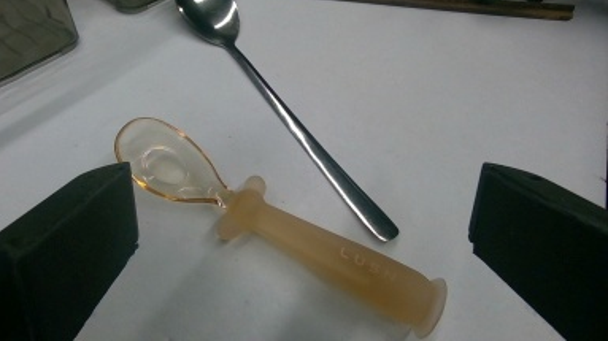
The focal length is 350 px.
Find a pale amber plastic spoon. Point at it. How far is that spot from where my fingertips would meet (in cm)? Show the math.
Where the fingertips would meet: pixel (302, 170), depth ≈ 11.2 cm
Pale amber plastic spoon: pixel (173, 172), depth ≈ 14.3 cm
Forward = object depth - fingertip depth = 14.3 - 11.2 = 3.1 cm
Right of the fingertips ≈ -5.1 cm
Down from the fingertips ≈ 0.3 cm
Total distance = √(forward² + right² + down²) = √(3.1² + (-5.1)² + 0.3²) = 6.0 cm
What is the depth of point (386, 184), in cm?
15.6
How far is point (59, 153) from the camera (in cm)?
14.1
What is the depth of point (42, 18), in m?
0.15
